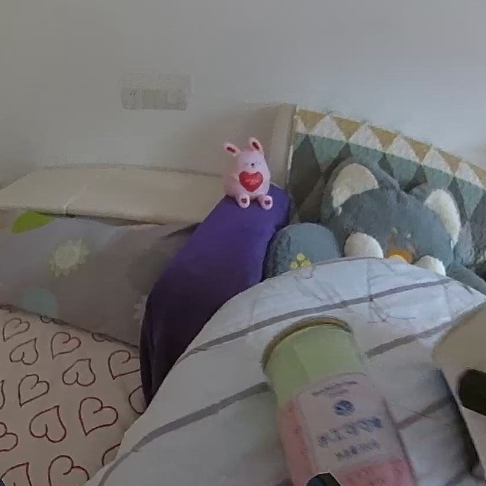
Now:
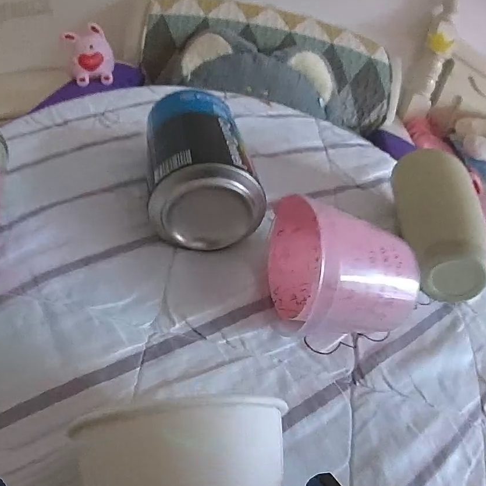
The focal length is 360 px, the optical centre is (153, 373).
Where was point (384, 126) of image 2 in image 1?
out of view
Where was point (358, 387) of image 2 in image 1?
out of view
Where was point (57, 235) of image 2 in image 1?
hidden
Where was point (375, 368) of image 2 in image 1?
out of view
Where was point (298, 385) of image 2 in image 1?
out of view
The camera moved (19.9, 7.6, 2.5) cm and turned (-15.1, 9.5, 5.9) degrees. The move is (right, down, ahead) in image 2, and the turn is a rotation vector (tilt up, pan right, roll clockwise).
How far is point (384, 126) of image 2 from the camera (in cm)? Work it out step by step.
Same point in image 1: out of view, so can't triangulate
Depth ≈ 60.2 cm
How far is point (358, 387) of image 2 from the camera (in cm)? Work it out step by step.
Same point in image 1: out of view, so can't triangulate
Depth ≈ 16.2 cm
